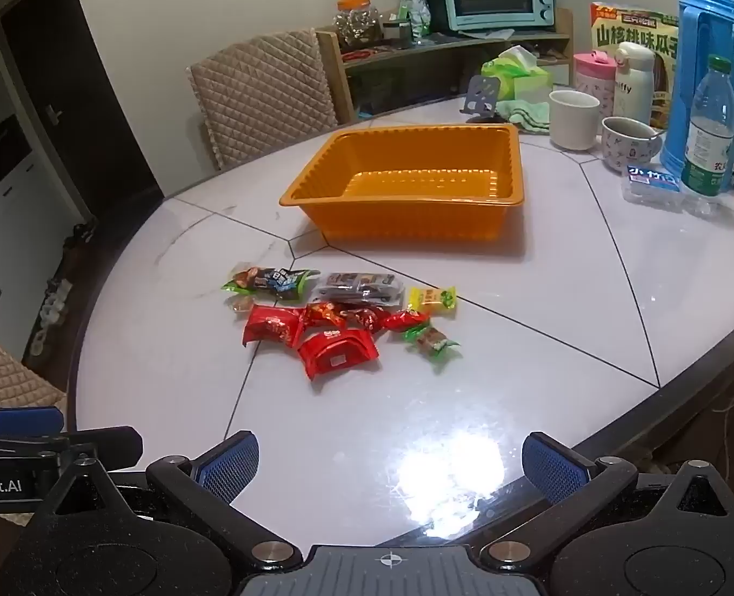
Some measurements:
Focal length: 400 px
Input: tabletop visible?
Output: Yes
Input: Which is more close to camera, the surface at <62, 361> or the surface at <98, 246>? Use a full sentence.
Output: For the surface at <62, 361> versus the surface at <98, 246>, closer to the camera is the surface at <62, 361>.
Input: What's the depth to the snacks at <338, 319>? Measure in inches. Tell me briefly.
Output: The depth at the snacks at <338, 319> is 15.3 in.
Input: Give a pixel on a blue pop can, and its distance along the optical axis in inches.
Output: I can't find the blue pop can in this picture.
Input: Length of the straight line joining the surface at <319, 558> and the surface at <317, 214>? Measure in inches. Reply in plain English.
Output: Straight-line distance, the surface at <319, 558> to the surface at <317, 214>: 17.8 in.
